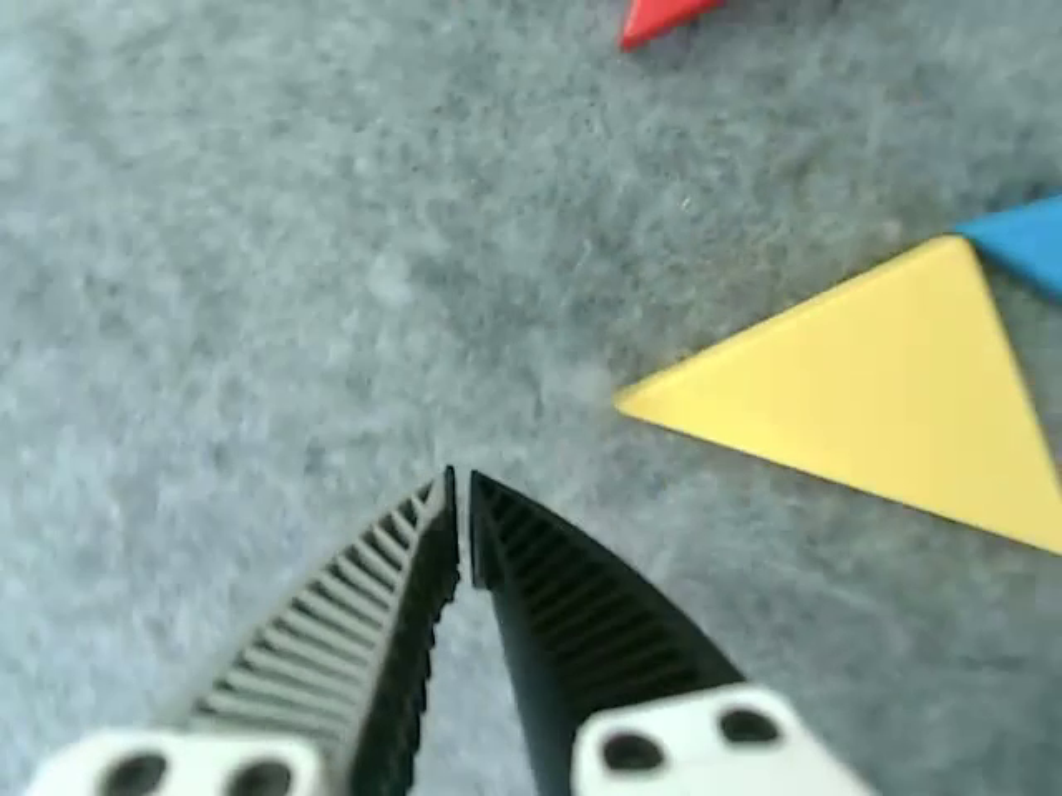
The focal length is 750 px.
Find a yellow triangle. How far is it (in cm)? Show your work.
Location: (878, 388)
Edges: (837, 479), (911, 250)
Apparent span = sqrt((911 - 837)**2 + (479 - 250)**2) = 241 px
Actual span ~ 4.2 cm
Depth = focal length * actual span / apparent span = 750 * 4.2 / 241 = 13.1 cm
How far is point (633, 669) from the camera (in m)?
0.085
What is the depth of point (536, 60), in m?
0.124
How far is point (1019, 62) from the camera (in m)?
0.122
